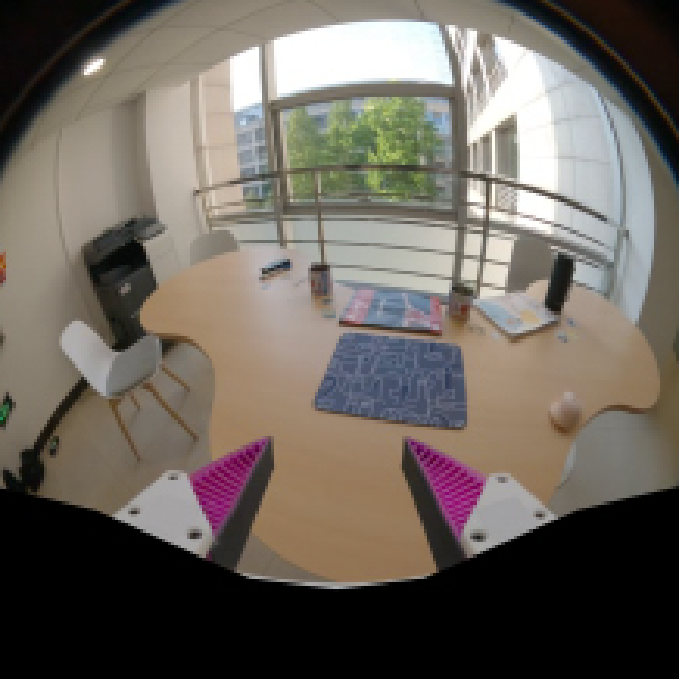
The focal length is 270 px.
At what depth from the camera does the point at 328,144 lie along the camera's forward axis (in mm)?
1779

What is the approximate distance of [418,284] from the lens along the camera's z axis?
7.209ft

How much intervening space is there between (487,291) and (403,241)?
31.06 inches

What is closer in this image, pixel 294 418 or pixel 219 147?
pixel 294 418

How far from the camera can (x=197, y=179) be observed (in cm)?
221.3

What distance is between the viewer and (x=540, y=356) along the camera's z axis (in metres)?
0.577

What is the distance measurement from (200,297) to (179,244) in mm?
1828

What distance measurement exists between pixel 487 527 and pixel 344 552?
33.4cm

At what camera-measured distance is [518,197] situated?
146.5 cm

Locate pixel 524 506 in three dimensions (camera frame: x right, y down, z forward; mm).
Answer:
(70, 62, 68)

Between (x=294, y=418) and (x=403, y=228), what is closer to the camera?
(x=294, y=418)

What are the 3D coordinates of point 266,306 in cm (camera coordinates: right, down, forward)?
(-23.8, -10.7, 86.2)

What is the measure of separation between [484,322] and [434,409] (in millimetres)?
376

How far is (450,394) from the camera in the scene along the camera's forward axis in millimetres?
518

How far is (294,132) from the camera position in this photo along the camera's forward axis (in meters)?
1.793

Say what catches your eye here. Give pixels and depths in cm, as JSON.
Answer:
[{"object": "white chair", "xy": [119, 369], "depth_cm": 109.8}, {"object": "printer", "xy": [126, 281], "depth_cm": 147.5}, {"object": "round wooden table", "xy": [284, 369], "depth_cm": 62.1}]

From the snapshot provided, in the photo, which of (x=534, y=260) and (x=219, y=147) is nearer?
(x=534, y=260)

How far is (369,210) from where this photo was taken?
78.90 inches
